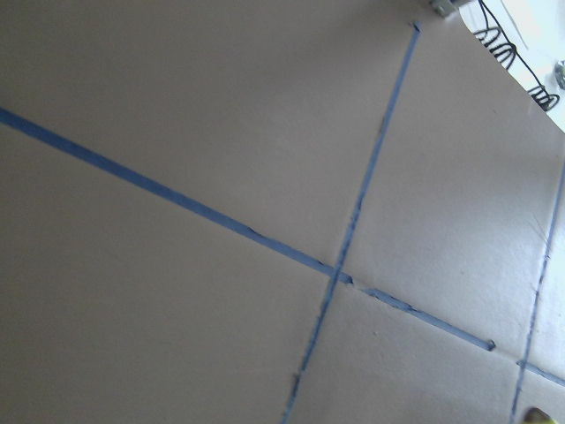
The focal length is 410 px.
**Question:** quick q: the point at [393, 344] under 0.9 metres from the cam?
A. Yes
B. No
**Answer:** A

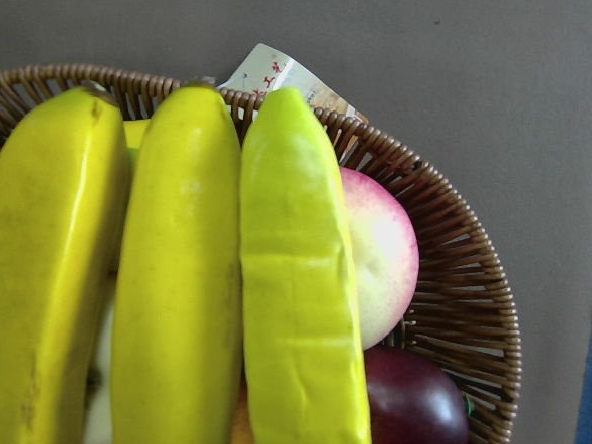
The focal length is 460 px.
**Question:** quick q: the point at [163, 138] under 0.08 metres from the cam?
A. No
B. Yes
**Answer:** A

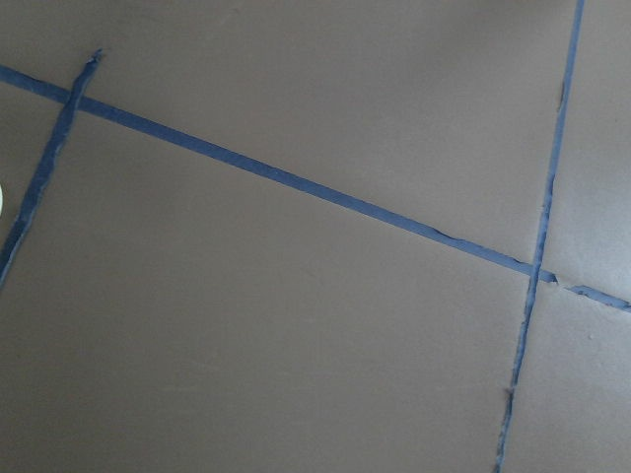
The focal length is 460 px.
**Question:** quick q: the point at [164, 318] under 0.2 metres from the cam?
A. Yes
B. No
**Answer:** B

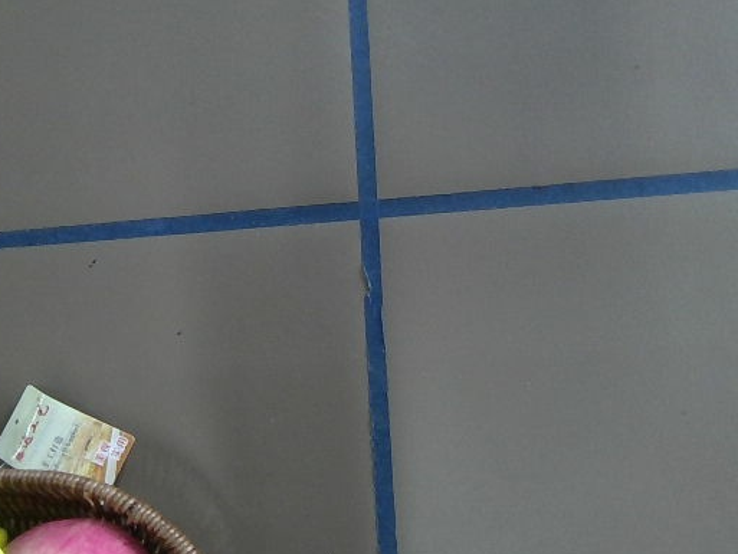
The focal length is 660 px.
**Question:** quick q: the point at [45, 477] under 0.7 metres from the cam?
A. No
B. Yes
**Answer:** B

